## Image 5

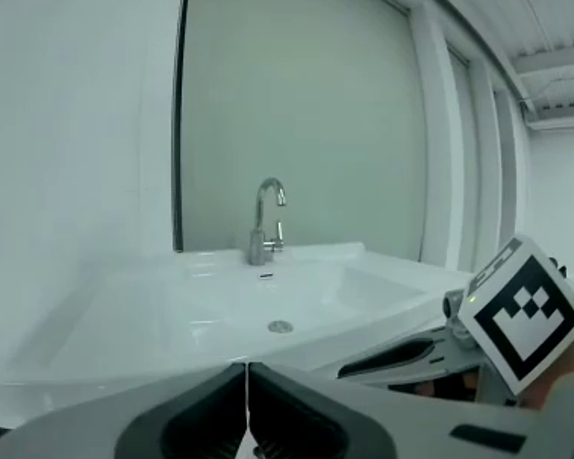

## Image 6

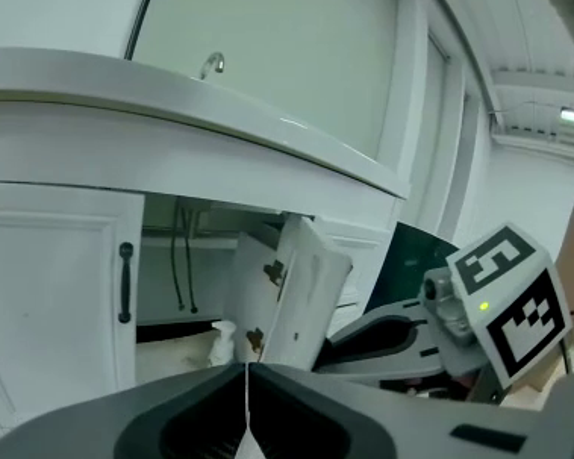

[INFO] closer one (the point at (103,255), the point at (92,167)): the point at (92,167)
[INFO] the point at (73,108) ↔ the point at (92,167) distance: 7.1 cm
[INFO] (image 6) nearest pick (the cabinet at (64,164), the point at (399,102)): the cabinet at (64,164)
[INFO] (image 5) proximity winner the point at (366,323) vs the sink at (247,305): the point at (366,323)
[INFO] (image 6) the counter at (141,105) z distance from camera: 20.3 cm
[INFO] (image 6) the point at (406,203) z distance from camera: 209.9 cm
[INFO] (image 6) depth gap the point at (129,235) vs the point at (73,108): 8.0 cm
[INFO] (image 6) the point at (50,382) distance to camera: 19.8 cm
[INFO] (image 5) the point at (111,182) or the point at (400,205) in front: the point at (111,182)
